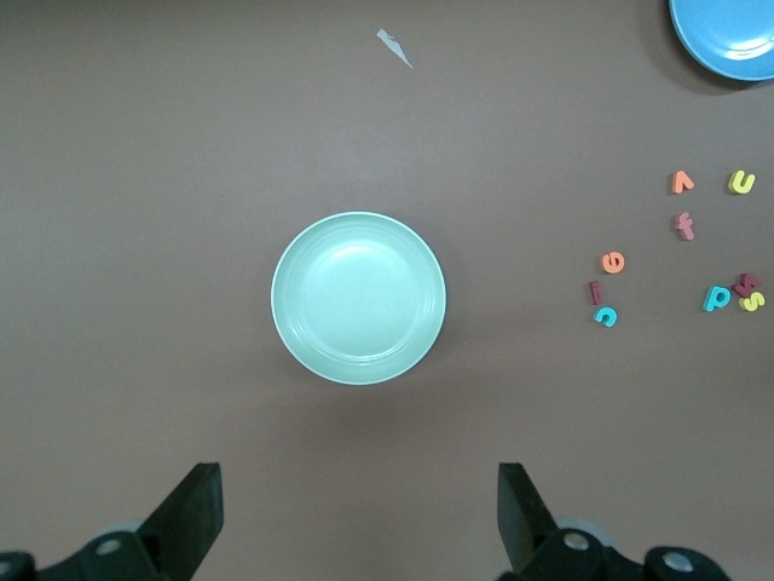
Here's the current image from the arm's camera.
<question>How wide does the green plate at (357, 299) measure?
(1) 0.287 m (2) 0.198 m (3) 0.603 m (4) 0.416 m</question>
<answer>(2) 0.198 m</answer>
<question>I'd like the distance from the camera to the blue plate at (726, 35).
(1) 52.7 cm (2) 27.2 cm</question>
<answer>(1) 52.7 cm</answer>
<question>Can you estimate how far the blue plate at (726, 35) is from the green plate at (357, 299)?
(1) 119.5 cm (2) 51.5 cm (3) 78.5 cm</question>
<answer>(2) 51.5 cm</answer>
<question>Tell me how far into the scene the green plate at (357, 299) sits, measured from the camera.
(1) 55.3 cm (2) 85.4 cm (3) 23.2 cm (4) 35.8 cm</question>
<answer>(1) 55.3 cm</answer>
